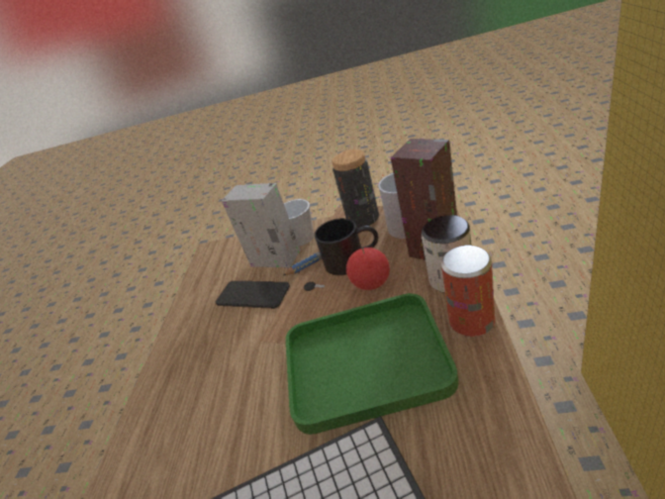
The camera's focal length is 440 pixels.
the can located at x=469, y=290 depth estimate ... 23.3in
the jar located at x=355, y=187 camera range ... 35.0in
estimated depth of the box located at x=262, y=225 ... 33.4in
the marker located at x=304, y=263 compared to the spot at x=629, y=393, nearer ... The marker located at x=304, y=263
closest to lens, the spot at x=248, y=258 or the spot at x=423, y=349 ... The spot at x=423, y=349
